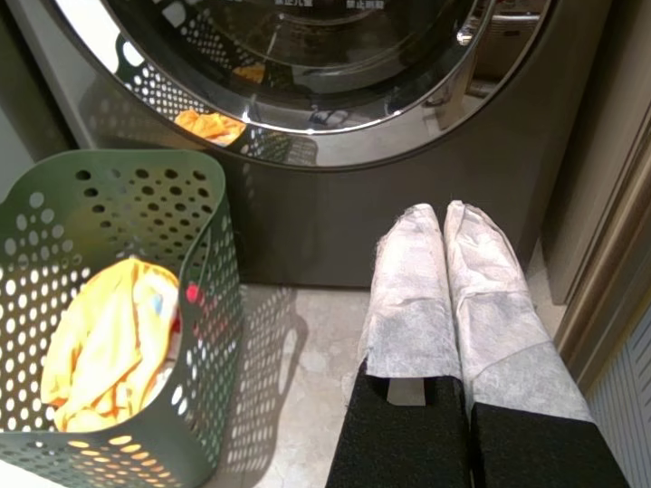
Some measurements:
From the lens, the point at column 77, row 271 is about 0.855 m away.
The distance between the lens and the point at column 3, row 400 is 0.710 m.
Measured from the camera, the point at column 581, row 351 sits behind the point at column 631, row 192 by 0.088 m.
distance from the point at column 631, row 192 to the point at column 195, row 309 is roughly 0.491 m
The point at column 218, row 211 appears at a camera distance of 0.698 m.
Relative to the camera, the point at column 195, row 309 sits at a depth of 0.644 m.
The point at column 323, row 81 appears at a camera distance of 0.665 m.
